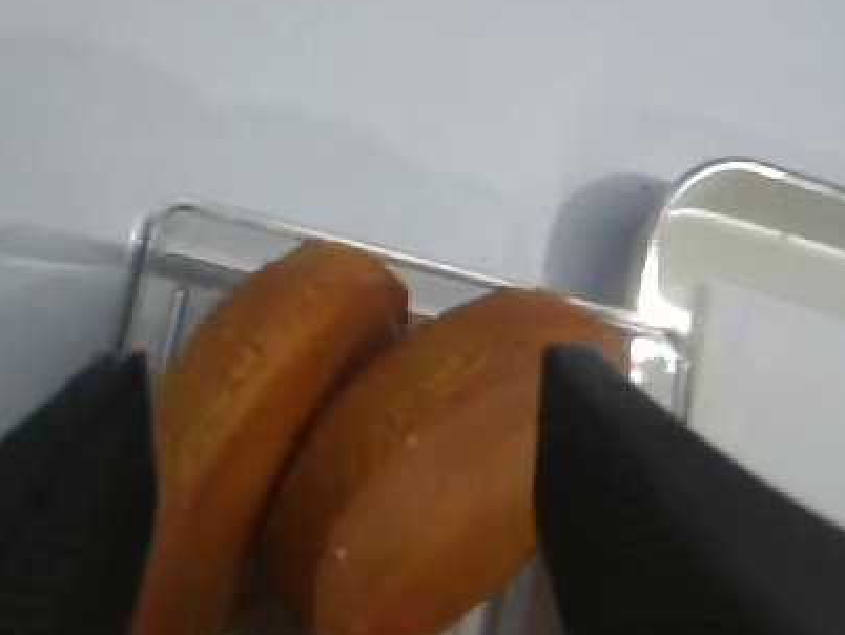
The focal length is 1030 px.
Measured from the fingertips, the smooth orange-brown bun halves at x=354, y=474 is 7.7 centimeters away.
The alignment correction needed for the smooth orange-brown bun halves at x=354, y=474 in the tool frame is 0.3 centimeters right and 4.5 centimeters down.
